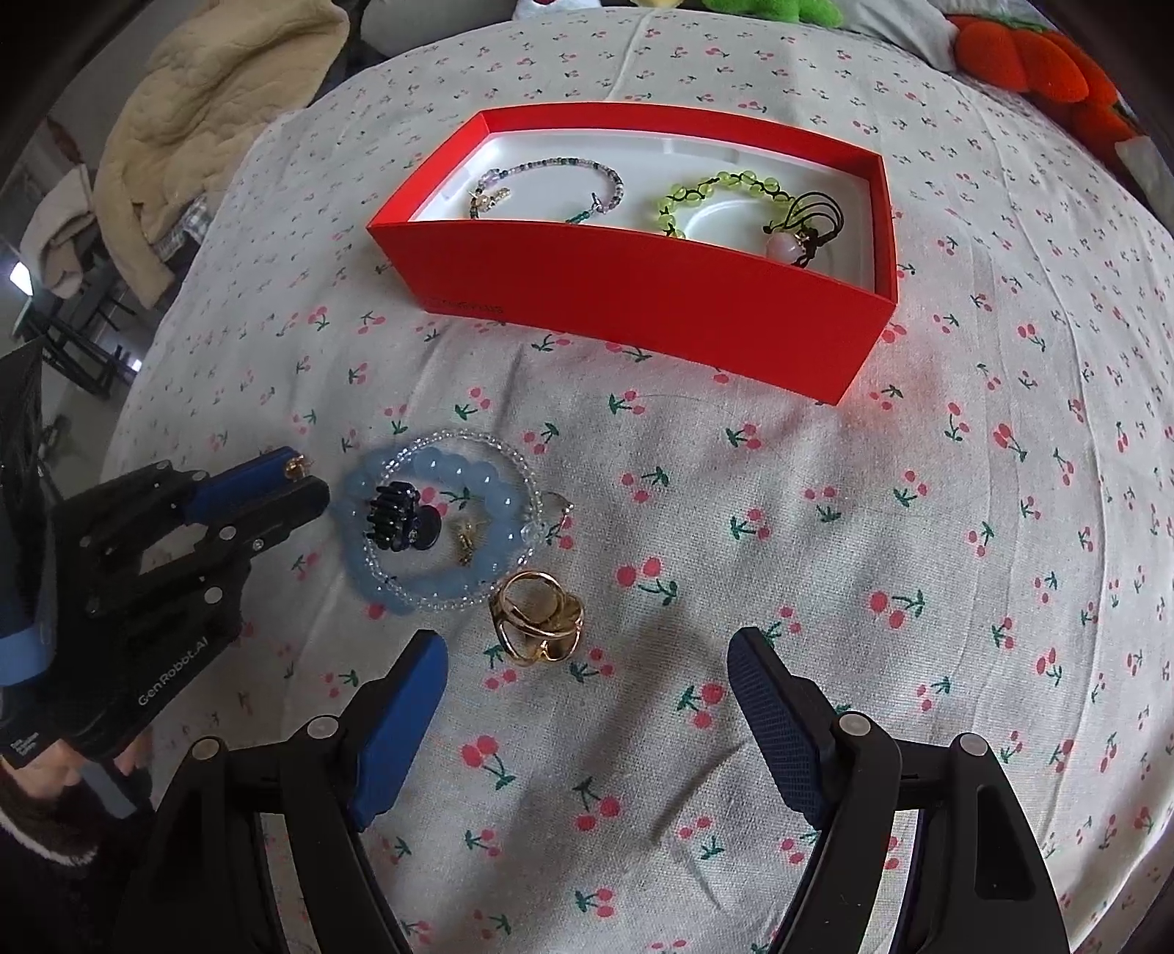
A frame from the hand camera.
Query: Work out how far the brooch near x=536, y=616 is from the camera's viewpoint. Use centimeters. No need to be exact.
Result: Its depth is about 13 cm.
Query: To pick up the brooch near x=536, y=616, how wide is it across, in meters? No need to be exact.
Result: 0.03 m, roughly.
